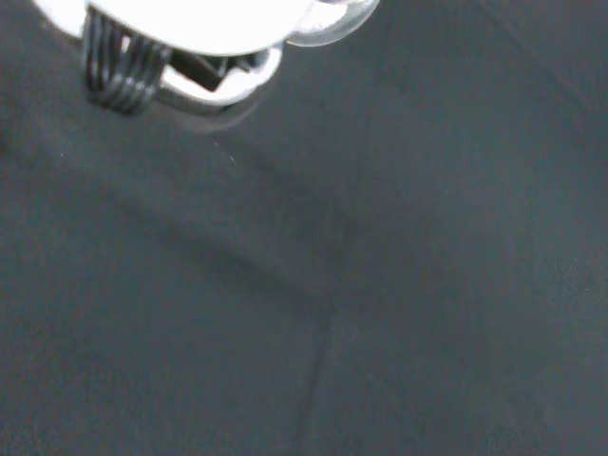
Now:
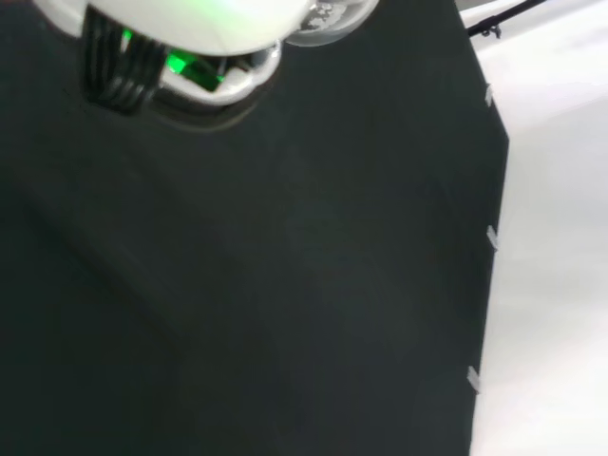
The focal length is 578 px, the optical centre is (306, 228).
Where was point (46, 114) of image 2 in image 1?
[132, 124]
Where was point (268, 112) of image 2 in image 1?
[346, 61]
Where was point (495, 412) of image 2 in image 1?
out of view
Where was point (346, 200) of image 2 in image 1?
[456, 128]
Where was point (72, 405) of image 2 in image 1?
[233, 387]
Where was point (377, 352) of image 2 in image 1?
[537, 278]
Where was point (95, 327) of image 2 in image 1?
[234, 310]
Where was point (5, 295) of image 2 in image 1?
[143, 299]
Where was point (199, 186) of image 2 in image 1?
[297, 154]
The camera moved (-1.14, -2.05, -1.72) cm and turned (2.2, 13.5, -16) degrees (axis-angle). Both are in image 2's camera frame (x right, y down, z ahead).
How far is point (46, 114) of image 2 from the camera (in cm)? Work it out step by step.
Match in image 1: (132, 124)
Lens distortion: small
With the camera's turn undone = (132, 124) rotated by (-2.2, -13.5, 16) degrees = (11, 69)
Shift in y = 69 - 114 = -45 px
Pixels from centre = 69 - 228 = -159 px
Depth = (focal length * move down - pixels from centre * move ahead) / shift = (578 * (-2.05) - (-159) * (-1.72)) / (-45) = (-1184.9 - 273.48) / (-45) = -1458.38 / (-45) = 32.4 cm
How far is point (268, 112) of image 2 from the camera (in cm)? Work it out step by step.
Match in image 1: (346, 61)
Lens distortion: small
With the camera's turn undone = (346, 61) rotated by (-2.2, -13.5, 16) degrees = (252, 83)
Shift in y = 83 - 112 = -29 px
Pixels from centre = 83 - 228 = -145 px
Depth = (focal length * move down - pixels from centre * move ahead) / shift = (578 * (-2.05) - (-145) * (-1.72)) / (-29) = (-1184.9 - 249.4) / (-29) = -1434.3 / (-29) = 49.5 cm
